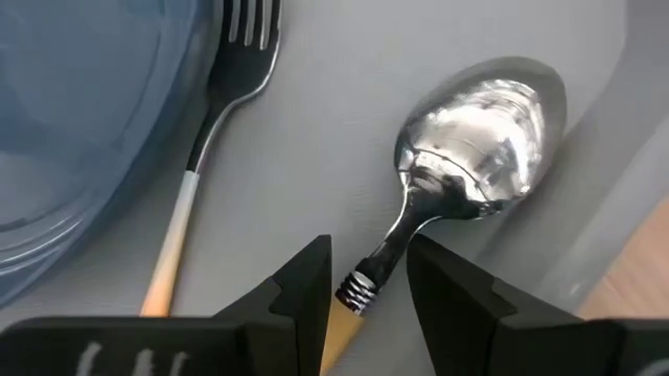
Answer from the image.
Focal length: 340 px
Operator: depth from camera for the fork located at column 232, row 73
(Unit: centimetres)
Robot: 11.6 cm
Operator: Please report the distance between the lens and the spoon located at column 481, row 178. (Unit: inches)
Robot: 3.5 in
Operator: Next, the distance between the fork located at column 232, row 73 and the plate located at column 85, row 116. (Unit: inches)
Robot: 2.4 in
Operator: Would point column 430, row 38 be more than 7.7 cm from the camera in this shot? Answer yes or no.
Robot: yes
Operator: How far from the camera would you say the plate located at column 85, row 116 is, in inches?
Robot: 5.0 in
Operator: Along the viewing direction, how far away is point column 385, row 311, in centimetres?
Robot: 10.4 cm
